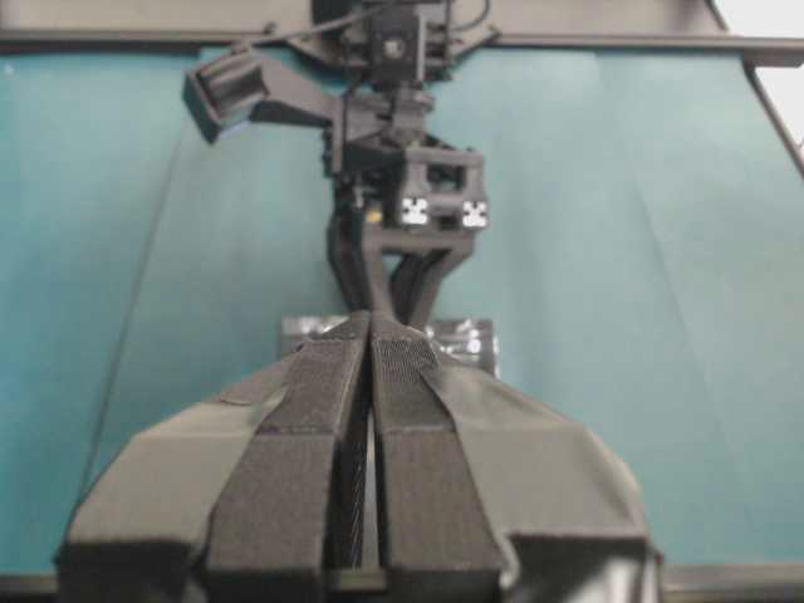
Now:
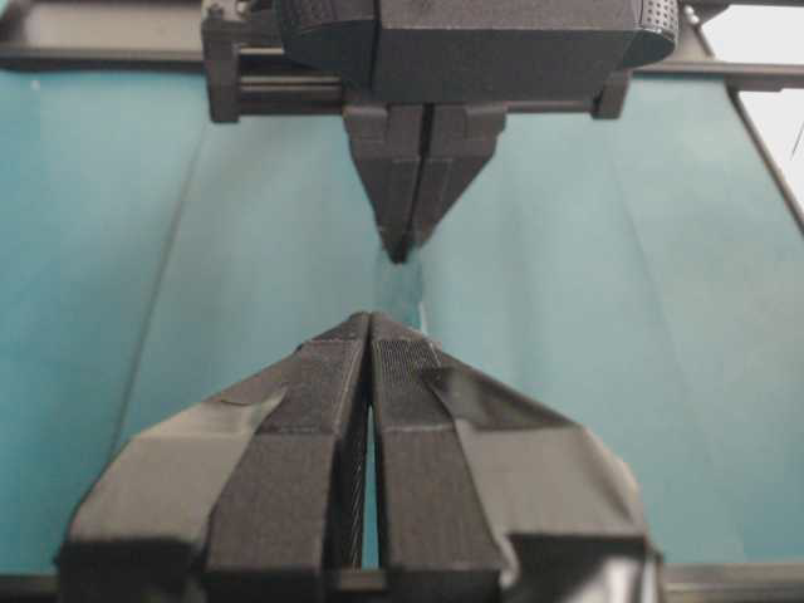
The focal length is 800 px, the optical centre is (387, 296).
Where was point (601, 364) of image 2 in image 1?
[614, 367]
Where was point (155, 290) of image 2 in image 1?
[133, 290]
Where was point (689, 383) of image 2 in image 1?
[710, 387]
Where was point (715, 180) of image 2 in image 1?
[733, 164]
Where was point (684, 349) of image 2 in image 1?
[704, 350]
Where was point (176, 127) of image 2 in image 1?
[159, 112]
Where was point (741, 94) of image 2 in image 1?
[759, 71]
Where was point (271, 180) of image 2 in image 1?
[260, 168]
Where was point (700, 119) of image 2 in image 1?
[716, 99]
